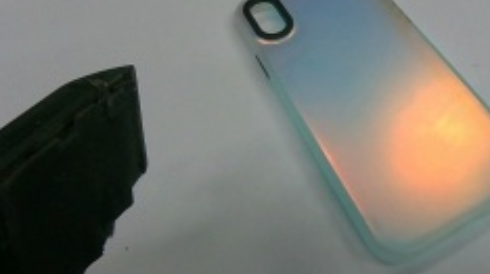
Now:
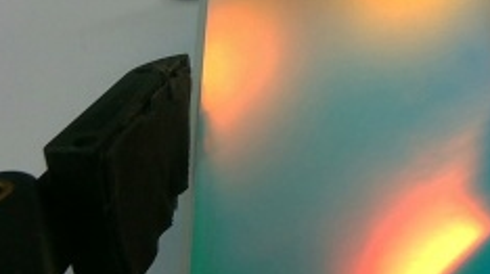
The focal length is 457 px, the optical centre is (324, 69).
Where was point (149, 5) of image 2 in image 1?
out of view
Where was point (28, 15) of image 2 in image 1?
out of view
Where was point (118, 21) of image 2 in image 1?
out of view
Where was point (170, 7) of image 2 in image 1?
out of view
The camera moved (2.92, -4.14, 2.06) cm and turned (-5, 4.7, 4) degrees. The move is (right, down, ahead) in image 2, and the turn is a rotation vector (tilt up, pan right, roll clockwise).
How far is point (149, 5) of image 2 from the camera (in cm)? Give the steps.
Same point in image 1: out of view, so can't triangulate
Depth by eye ≈ 23.0 cm
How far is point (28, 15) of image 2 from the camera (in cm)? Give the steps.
Same point in image 1: out of view, so can't triangulate
Depth by eye ≈ 22.4 cm
